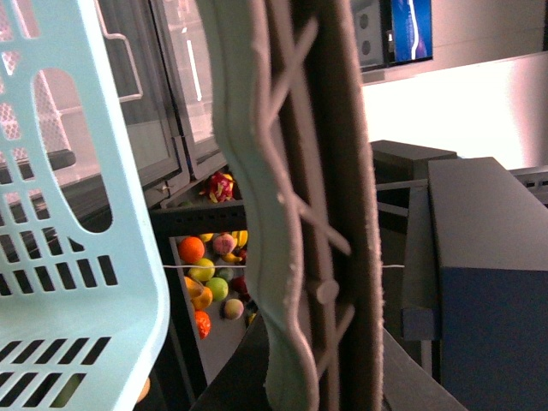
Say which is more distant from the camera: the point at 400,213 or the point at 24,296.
The point at 400,213
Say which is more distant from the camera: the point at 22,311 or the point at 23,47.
The point at 22,311
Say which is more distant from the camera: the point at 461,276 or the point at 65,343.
The point at 461,276
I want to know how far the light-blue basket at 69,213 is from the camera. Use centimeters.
Around 22.8cm
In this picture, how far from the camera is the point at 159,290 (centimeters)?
Around 23.9cm
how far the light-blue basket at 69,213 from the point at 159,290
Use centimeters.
Around 8.0cm
